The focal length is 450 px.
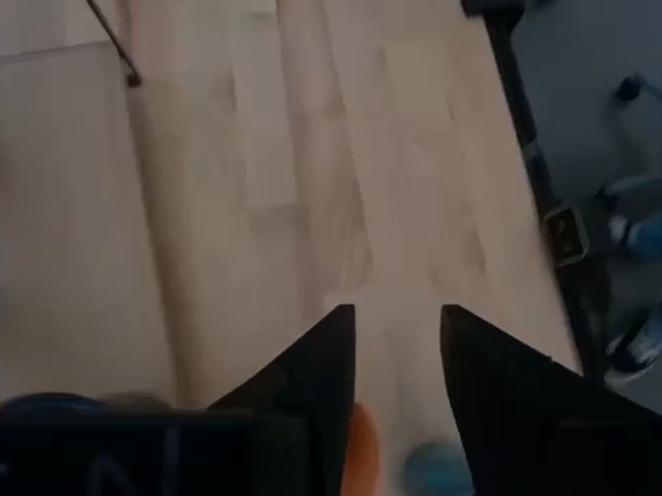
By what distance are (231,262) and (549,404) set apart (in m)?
0.32

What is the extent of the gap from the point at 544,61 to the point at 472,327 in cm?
152.0

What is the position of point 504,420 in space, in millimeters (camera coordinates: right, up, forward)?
(28, -28, 69)

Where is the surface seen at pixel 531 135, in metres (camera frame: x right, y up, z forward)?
(0.185, 0.103, 0.398)

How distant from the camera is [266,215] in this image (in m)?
0.37

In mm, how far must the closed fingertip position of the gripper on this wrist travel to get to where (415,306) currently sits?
256

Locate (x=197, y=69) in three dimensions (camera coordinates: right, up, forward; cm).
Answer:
(-11.6, 15.6, 40.1)

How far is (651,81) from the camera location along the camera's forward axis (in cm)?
129.1

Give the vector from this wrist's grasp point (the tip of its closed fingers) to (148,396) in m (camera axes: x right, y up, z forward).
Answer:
(-0.137, -0.076, 0.190)

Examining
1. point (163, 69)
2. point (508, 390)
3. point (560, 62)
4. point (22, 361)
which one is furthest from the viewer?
point (560, 62)

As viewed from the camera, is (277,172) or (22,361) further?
(277,172)

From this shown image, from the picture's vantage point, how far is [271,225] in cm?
36.9

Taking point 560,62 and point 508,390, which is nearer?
point 508,390

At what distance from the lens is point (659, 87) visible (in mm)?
1277

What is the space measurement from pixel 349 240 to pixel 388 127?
0.11 m

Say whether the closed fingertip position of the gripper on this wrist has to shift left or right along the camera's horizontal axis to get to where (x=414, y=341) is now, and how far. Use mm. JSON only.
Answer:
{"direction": "right", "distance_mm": 48}

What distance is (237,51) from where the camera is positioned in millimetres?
407

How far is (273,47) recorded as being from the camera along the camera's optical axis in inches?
16.10

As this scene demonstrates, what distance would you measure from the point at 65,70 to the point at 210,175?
12.8 centimetres

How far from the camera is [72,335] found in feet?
1.00

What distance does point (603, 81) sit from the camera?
131.2 cm

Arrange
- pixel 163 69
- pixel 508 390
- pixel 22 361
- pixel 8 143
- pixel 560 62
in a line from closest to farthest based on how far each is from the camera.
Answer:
pixel 508 390, pixel 22 361, pixel 8 143, pixel 163 69, pixel 560 62

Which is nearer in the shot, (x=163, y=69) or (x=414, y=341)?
(x=414, y=341)

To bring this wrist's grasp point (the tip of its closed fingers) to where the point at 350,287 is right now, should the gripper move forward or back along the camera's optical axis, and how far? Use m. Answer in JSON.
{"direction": "forward", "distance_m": 0.251}

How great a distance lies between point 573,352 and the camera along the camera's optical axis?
354mm

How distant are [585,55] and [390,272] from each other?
1.38 meters

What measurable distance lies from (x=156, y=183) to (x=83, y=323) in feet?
0.41
